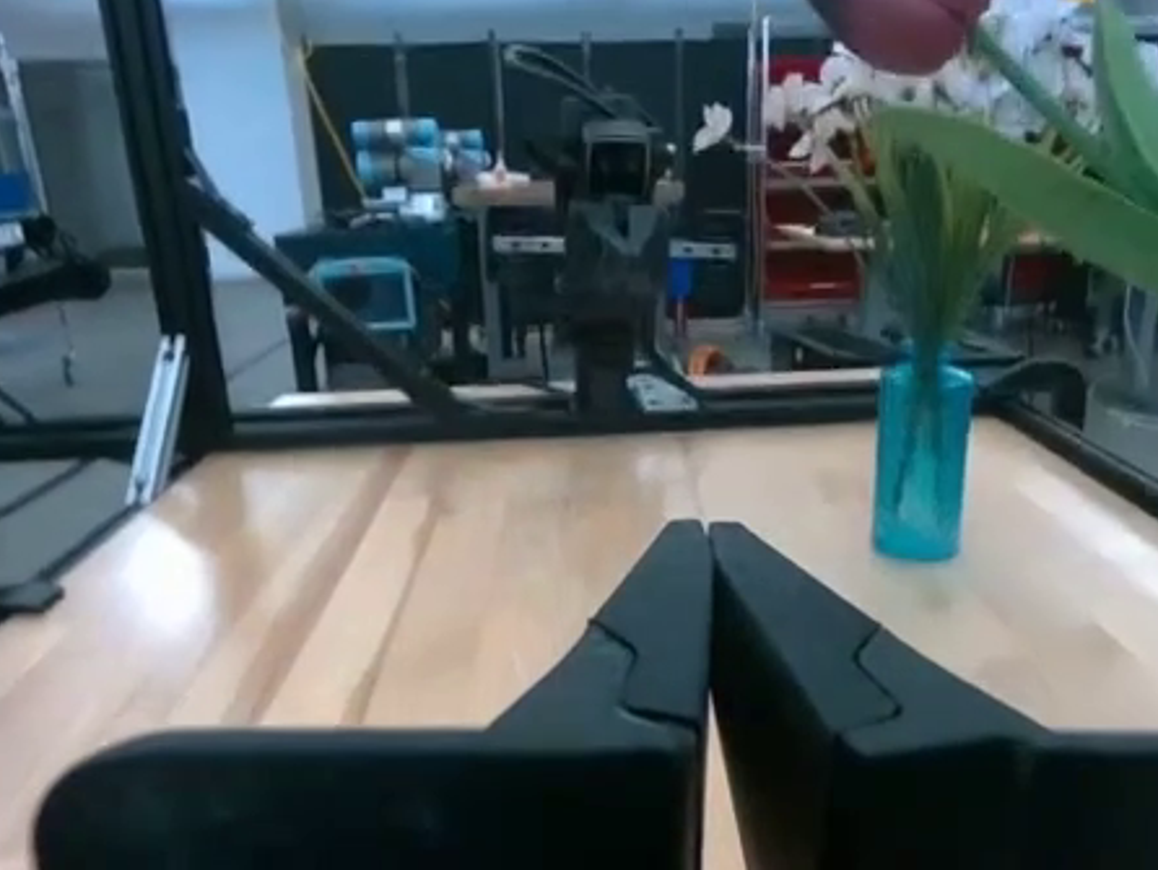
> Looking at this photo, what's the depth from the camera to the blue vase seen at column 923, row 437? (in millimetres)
Approximately 500 mm.
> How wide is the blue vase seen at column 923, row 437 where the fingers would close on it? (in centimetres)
5.1 cm, roughly.
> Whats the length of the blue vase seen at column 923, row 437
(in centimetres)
Probably 11.8 cm.
